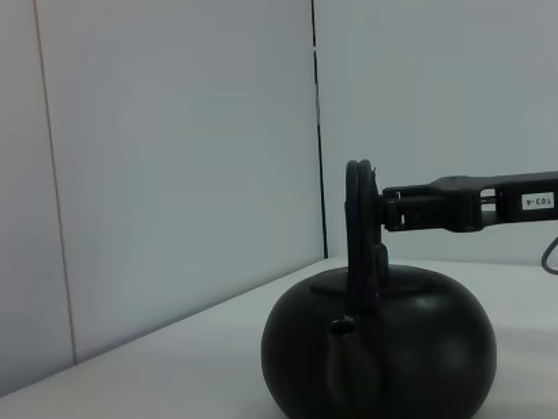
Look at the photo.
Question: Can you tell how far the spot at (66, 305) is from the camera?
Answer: 64.5 centimetres

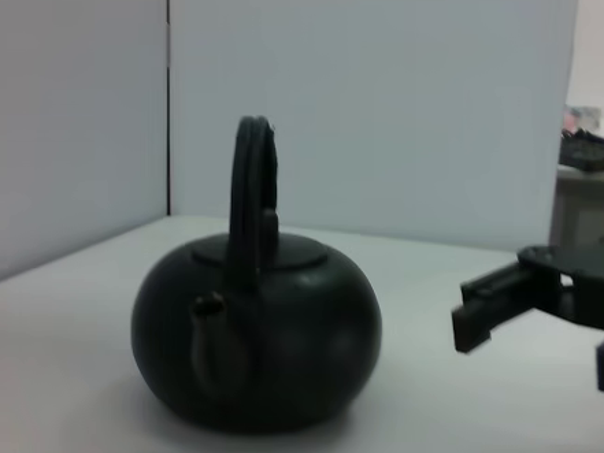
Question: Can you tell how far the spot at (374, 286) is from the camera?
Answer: 68.0 centimetres

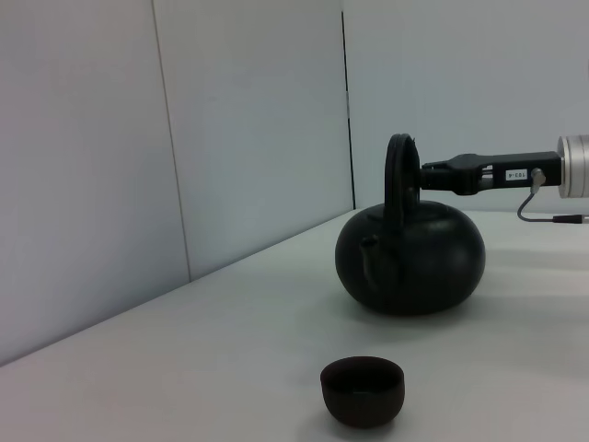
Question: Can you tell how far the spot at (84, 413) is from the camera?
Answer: 39.4 centimetres

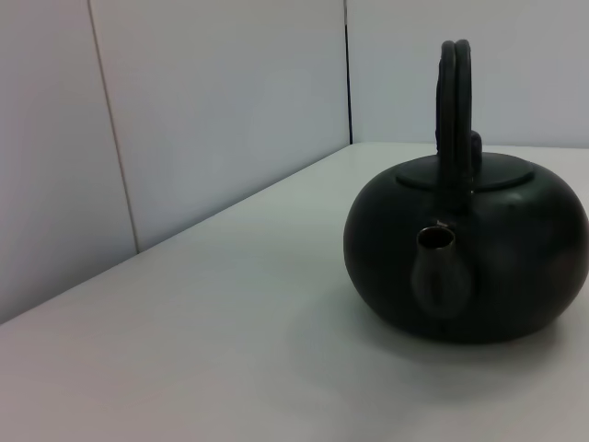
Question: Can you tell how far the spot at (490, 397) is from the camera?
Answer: 26.7 centimetres

